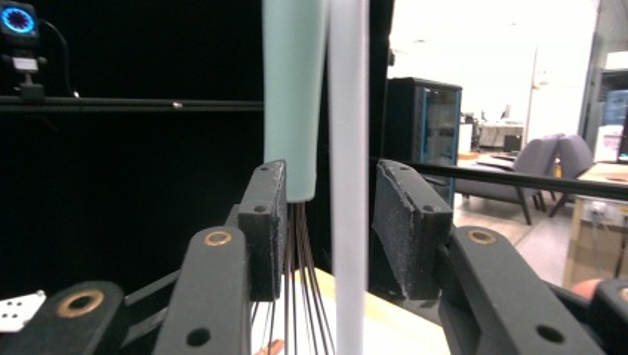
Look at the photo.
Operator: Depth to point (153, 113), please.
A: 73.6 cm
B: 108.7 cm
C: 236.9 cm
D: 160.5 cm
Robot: B: 108.7 cm
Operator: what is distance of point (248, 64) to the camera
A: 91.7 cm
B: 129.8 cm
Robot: B: 129.8 cm
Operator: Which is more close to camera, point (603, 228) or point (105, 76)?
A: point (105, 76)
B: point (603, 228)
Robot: A: point (105, 76)
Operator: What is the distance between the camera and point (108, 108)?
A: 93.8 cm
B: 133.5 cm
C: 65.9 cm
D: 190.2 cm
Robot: A: 93.8 cm
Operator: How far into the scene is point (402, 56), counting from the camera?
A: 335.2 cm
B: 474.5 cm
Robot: B: 474.5 cm
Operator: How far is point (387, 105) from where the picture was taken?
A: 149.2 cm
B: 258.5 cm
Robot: A: 149.2 cm
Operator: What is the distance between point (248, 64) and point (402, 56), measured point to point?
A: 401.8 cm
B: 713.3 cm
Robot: A: 401.8 cm
